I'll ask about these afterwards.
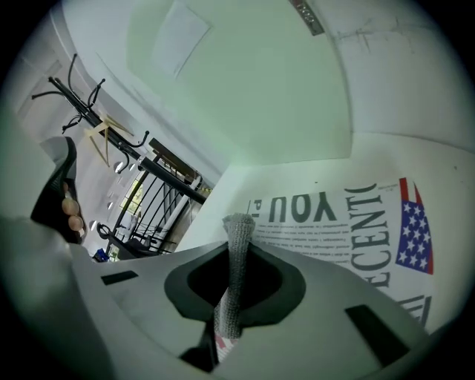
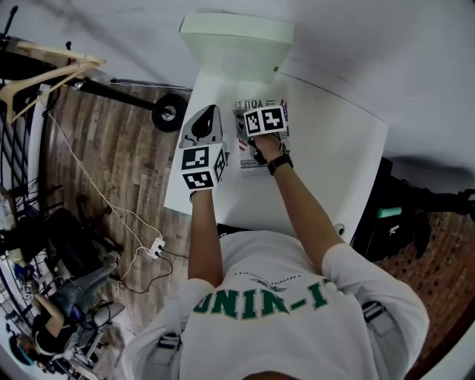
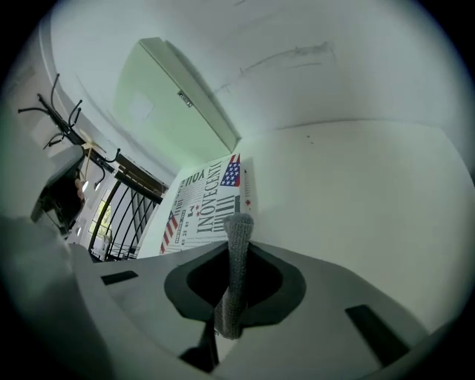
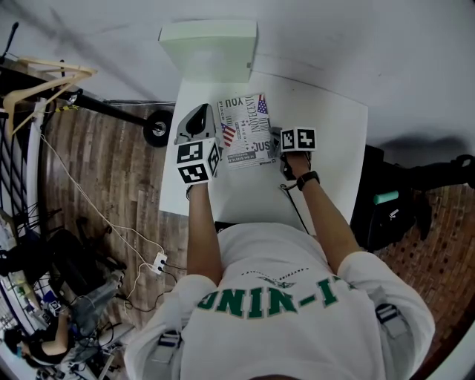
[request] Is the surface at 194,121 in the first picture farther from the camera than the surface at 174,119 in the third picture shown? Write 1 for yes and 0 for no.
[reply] 0
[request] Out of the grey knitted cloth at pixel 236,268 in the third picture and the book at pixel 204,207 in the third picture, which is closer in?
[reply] The grey knitted cloth.
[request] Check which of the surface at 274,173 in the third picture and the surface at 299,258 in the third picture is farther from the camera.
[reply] The surface at 274,173 in the third picture.
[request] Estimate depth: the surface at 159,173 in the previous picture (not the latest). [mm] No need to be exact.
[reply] 852 millimetres.
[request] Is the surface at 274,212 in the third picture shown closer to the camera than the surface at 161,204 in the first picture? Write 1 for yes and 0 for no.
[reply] 1
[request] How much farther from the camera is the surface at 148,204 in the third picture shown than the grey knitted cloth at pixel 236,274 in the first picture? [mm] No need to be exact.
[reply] 2420 millimetres.
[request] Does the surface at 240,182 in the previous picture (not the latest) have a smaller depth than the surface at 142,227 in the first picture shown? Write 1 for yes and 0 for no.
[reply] 1
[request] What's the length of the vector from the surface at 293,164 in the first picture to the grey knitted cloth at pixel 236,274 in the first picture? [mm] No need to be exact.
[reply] 168 millimetres.
